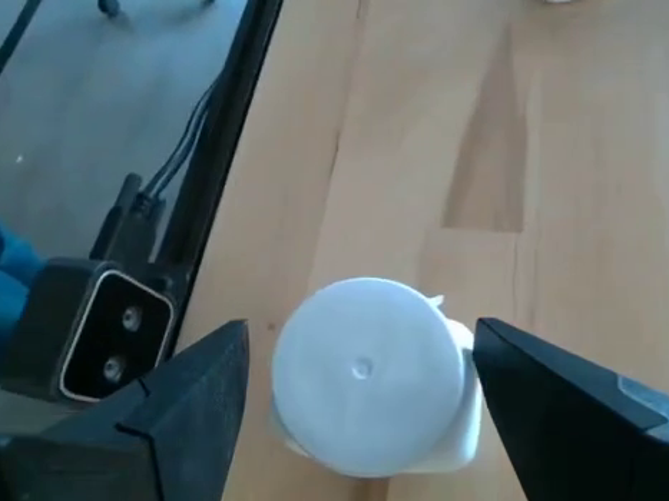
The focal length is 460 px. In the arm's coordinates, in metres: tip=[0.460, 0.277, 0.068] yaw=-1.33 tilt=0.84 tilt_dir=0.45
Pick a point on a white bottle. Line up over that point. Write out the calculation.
White bottle: pixel (374, 378)
Going straight down, the gripper lands at: (368, 336)
Offset right in the picture ≈ 0.002 m
Offset up in the picture ≈ -0.012 m
Picture right, in the arm's axes = (cos(yaw), sin(yaw)) = (cos(-1.33), sin(-1.33)) = (0.238, -0.971)
Picture up, in the arm's axes = (-sin(yaw), cos(yaw)) = (0.971, 0.238)
Move = offset right × picture right + offset up × picture up = 0.002 × (0.238, -0.971) + (-0.012) × (0.971, 0.238) = (-0.011, -0.005) m
Goal = tip + move = (0.460, 0.277) + (-0.011, -0.005) = (0.449, 0.272) m
Distance to move = √((-0.011)² + (-0.005)²) = 0.012 m
Lined up before moving (within 0.02 m)? 0.012 < 0.02, so yes
